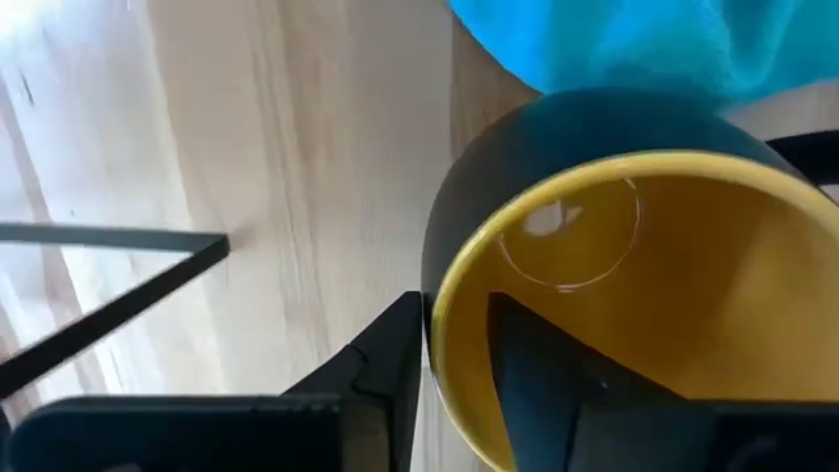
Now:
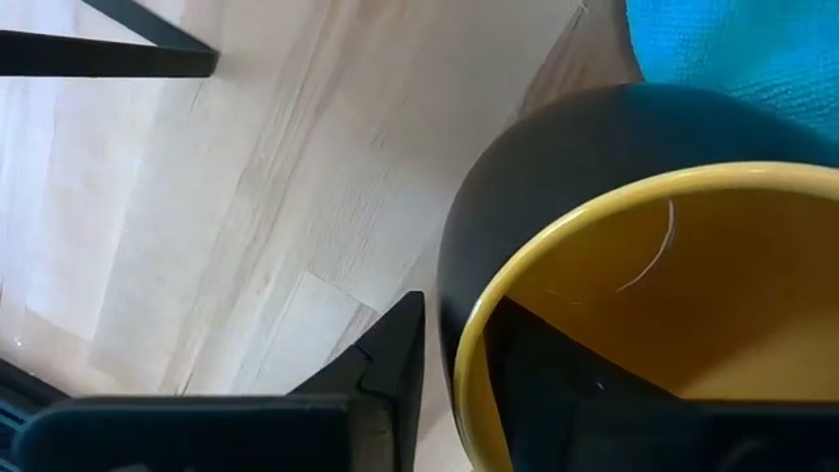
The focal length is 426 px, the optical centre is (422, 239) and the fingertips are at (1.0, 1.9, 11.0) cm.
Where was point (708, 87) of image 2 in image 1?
[580, 85]
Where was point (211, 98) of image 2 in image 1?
[238, 268]
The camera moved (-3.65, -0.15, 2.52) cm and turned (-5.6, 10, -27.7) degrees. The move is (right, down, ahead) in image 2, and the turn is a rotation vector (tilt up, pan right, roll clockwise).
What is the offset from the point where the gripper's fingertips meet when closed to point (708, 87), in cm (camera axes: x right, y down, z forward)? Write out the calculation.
Match in image 1: (580, 85)
Lens distortion: small
With the camera's turn undone = (580, 85) rotated by (5.6, -10, 27.7) degrees = (566, 121)
Shift in x = 566 − 708 = -142 px
Pixels from centre = 566 − 422 = 144 px
Depth = (focal length × move right − pixels from centre × move ahead) ÷ shift = (426 × (-3.65) − 144 × 2.52) ÷ (-142) = (-1554.9 − 362.88) ÷ (-142) = -1917.78 ÷ (-142) = 13.5 cm
Right of the camera ≈ 9.2 cm
Down from the camera ≈ -4.9 cm
From the fingertips = (right, down, depth) − fingertips = (9.2, -4.9, 13.5) − (1.0, 1.9, 11.0) = (8.2, -6.8, 2.5) cm
If I closed now, would that point be between the fingertips? no
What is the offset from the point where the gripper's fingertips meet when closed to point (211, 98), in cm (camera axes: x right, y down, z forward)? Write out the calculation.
Match in image 1: (238, 268)
Lens distortion: small
With the camera's turn undone = (238, 268) rotated by (5.6, -10, 27.7) degrees = (161, 111)
Shift in x = 161 − 211 = -50 px
Pixels from centre = 161 − 422 = -261 px
Depth = (focal length × move right − pixels from centre × move ahead) ÷ shift = (426 × (-3.65) − (-261) × 2.52) ÷ (-50) = (-1554.9 − (-657.72)) ÷ (-50) = -897.18 ÷ (-50) = 17.9 cm
Right of the camera = (x − centre x) × depth ÷ focal length = (211 − 422) × 17.9 ÷ 426 = -8.9 cm
Down from the camera = (y − centre y) × depth ÷ focal length = (98 − 239) × 17.9 ÷ 426 = -5.9 cm
From the fingertips = (right, down, depth) − fingertips = (-8.9, -5.9, 17.9) − (1.0, 1.9, 11.0) = (-9.9, -7.8, 6.9) cm
If I closed now, would that point be between the fingertips? no
